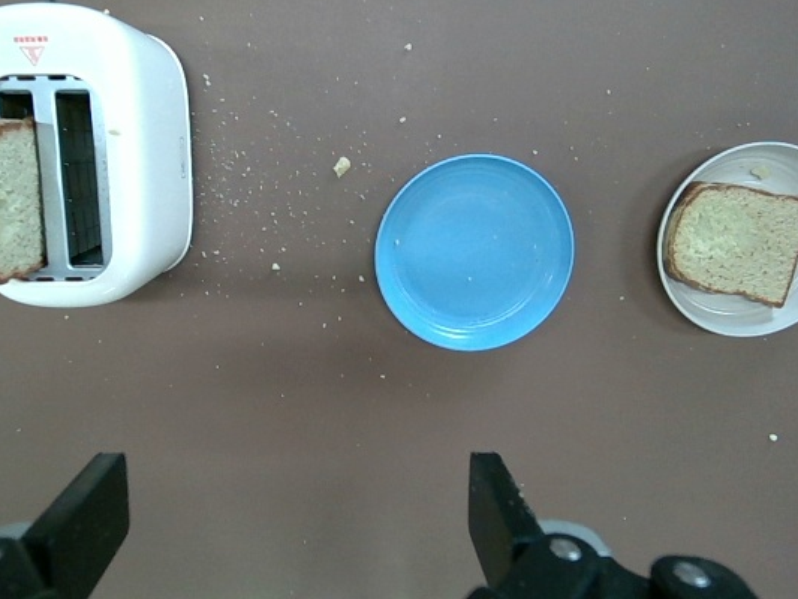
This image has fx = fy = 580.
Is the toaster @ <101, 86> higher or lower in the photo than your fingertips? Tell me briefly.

The toaster @ <101, 86> is higher in the photo.

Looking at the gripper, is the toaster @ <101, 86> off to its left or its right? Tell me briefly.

Left, no doubt.

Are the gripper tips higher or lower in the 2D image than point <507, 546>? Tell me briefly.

In the 2D image, the gripper tips appear higher than point <507, 546>.

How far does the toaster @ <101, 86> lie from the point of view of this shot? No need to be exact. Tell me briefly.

Approximately 0.41 m.

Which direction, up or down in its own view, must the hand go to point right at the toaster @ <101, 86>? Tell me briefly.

It has to go up to point at the toaster @ <101, 86>.

